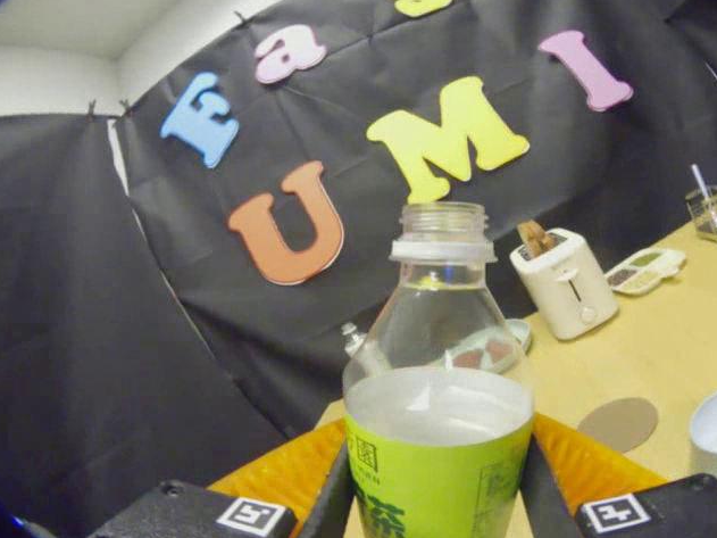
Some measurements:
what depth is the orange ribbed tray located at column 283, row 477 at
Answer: approximately 97 millimetres
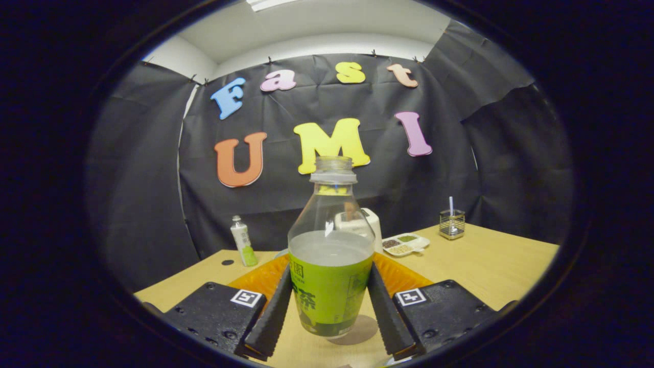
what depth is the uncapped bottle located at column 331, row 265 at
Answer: approximately 89 millimetres
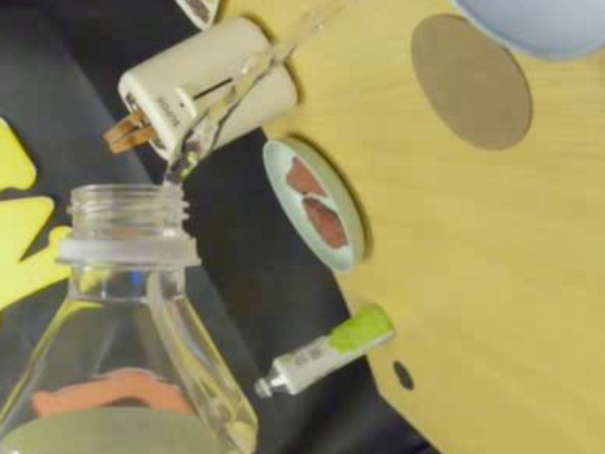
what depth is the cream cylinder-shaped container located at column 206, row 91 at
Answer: approximately 505 millimetres
